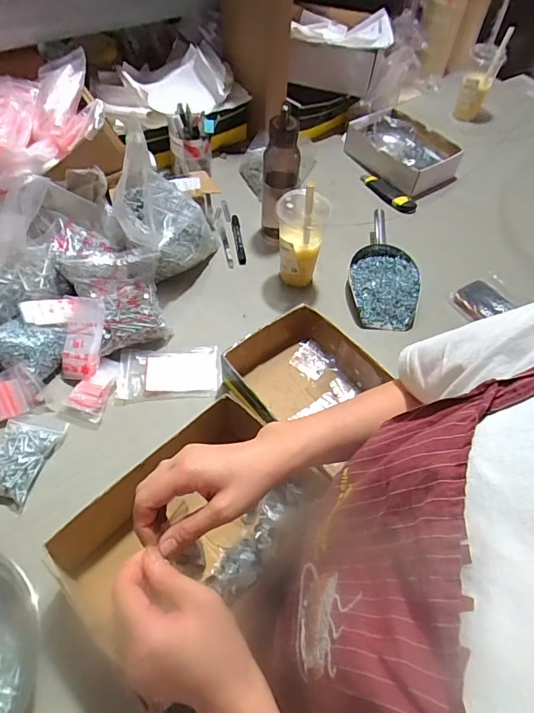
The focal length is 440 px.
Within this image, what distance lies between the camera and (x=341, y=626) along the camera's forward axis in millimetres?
300

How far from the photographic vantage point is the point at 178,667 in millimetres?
303

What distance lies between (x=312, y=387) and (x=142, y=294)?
31.5 centimetres

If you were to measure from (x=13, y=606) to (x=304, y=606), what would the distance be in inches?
14.25

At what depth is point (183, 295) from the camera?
789mm

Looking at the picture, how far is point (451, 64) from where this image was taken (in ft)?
4.221

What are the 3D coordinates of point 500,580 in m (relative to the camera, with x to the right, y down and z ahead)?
(0.118, 0.113, 0.220)

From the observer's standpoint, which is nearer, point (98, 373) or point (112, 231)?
point (98, 373)

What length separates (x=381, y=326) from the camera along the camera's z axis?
778mm

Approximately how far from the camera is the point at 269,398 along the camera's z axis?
0.678 meters

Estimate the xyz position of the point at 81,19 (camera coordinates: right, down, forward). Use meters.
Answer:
(-0.362, -0.656, 0.851)

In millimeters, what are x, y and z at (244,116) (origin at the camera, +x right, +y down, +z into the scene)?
(-51, -556, 1011)

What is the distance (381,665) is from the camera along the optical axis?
24.6 centimetres

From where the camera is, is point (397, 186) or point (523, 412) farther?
point (397, 186)

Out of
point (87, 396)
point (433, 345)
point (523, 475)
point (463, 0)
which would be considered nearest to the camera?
point (523, 475)

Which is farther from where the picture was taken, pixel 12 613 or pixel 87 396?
pixel 87 396

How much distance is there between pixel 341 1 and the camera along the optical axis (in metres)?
1.090

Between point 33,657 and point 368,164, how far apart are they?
1.113 m

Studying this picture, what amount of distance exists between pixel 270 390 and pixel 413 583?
447 mm

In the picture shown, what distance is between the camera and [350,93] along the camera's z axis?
3.526 feet

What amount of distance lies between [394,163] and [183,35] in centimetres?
59.5

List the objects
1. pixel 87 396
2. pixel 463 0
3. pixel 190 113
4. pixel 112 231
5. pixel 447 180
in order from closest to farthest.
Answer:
pixel 87 396 → pixel 112 231 → pixel 190 113 → pixel 447 180 → pixel 463 0

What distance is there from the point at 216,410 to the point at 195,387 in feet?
0.469
